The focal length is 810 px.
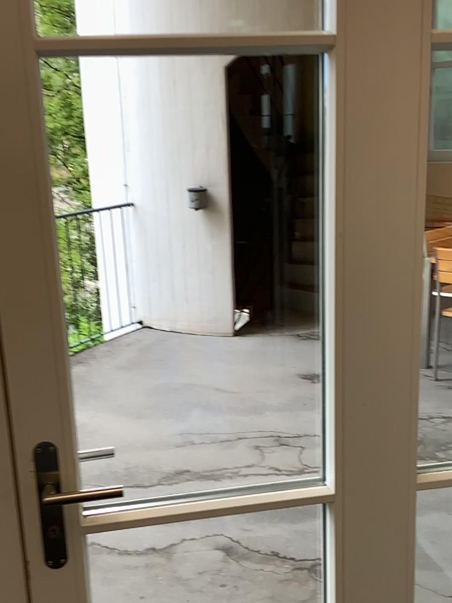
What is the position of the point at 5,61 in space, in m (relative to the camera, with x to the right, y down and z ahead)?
(-0.32, -0.35, 1.22)

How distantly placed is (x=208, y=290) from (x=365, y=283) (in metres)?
2.66

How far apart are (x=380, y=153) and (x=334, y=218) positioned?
13 cm

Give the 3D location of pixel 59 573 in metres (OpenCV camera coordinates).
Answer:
(-0.29, 0.48, 1.40)

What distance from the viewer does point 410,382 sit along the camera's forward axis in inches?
57.7

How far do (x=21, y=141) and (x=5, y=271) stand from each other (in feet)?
0.65

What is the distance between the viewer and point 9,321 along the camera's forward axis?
50.4 inches

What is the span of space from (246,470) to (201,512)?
2.57 m

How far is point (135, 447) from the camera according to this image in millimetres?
4076

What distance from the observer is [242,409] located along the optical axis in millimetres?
4152

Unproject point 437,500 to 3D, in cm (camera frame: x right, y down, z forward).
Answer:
(75, 71, 284)

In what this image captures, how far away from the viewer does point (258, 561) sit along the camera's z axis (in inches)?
119

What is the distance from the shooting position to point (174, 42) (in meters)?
1.32

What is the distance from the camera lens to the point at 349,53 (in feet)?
4.34

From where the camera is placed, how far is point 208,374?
4.10m

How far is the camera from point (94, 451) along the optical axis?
403 cm
